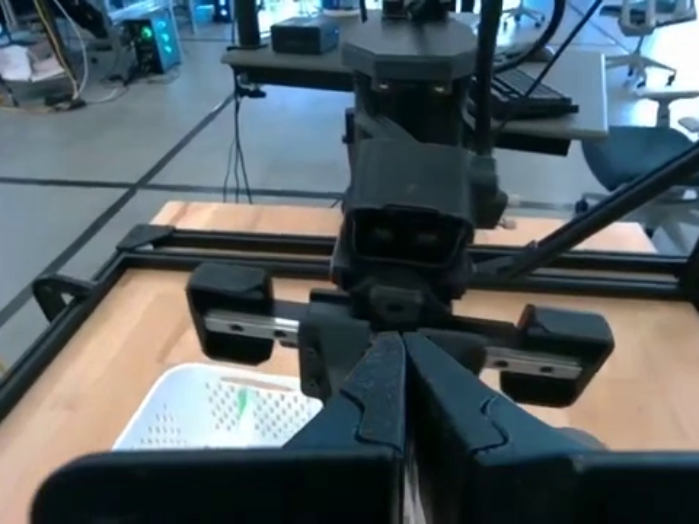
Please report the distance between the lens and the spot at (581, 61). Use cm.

The depth is 110.6 cm.

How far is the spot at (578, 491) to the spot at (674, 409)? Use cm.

It's about 50.0 cm.

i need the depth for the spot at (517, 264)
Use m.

Close to 0.556 m.

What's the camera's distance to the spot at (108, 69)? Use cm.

419.0 cm.

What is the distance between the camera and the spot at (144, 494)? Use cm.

It's 3.6 cm away.

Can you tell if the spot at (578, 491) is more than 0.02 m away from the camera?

Yes

